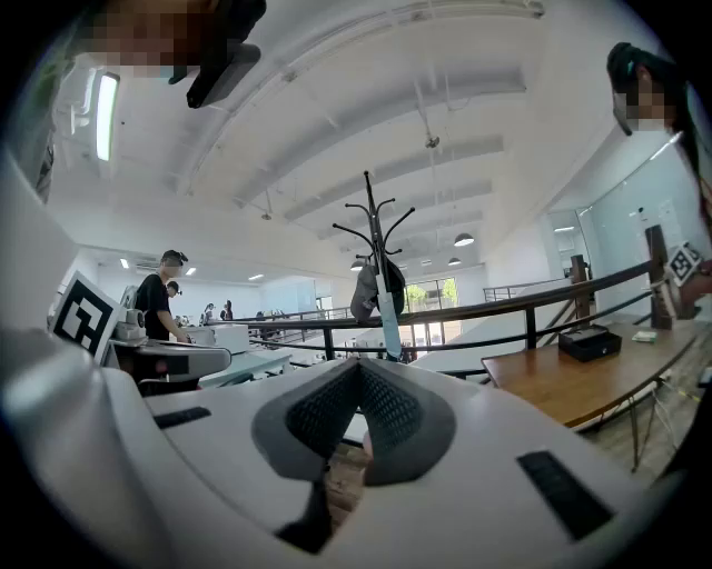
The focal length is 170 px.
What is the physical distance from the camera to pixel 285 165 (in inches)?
107.63

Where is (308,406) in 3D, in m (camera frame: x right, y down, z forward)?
(-0.023, 0.059, 0.067)

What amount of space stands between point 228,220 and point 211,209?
1.988ft

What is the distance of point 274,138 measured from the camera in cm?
211.7

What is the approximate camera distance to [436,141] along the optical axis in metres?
1.712

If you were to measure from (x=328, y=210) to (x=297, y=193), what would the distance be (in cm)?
100.9

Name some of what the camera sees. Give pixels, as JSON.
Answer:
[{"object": "black box", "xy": [590, 342]}, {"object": "wood worktop", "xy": [577, 382]}]

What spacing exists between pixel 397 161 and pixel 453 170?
4.558 ft

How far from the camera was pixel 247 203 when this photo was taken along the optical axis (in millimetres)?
3468

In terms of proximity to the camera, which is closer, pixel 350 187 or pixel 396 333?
pixel 396 333

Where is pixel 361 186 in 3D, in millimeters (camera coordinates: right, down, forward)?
(69, -2250, 3649)

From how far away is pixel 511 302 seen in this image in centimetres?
84.9

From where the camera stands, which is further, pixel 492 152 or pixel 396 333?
pixel 492 152

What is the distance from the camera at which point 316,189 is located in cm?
362.3

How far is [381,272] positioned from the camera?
0.776 metres

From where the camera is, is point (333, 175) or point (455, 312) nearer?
point (455, 312)

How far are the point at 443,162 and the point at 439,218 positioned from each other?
220.4 centimetres

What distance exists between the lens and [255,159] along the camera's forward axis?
95.39 inches
